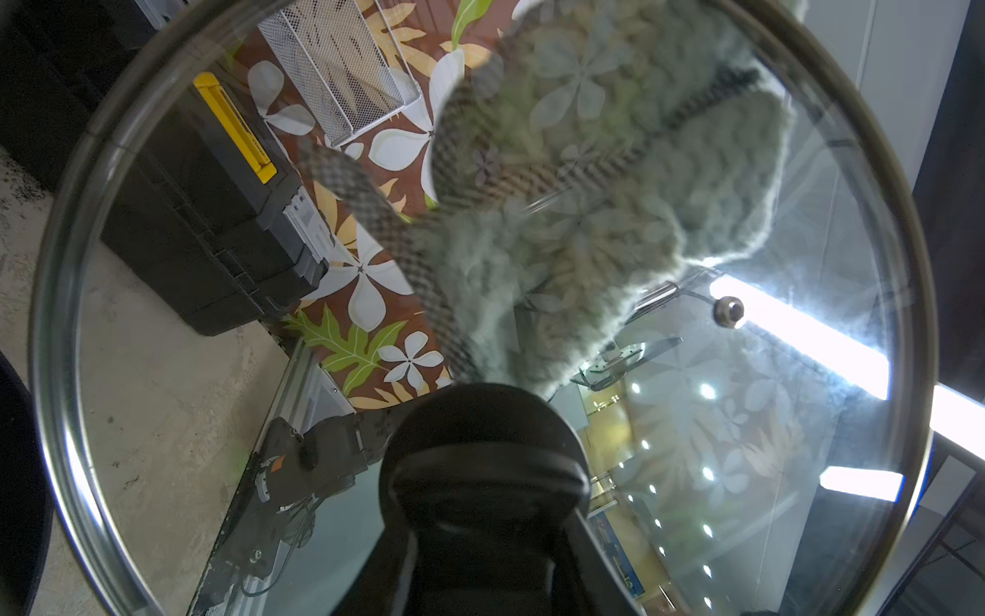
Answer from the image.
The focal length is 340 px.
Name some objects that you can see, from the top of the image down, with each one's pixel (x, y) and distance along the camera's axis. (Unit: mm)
- white metal mesh basket: [327, 49], 526 mm
- black plastic toolbox: [192, 217], 397 mm

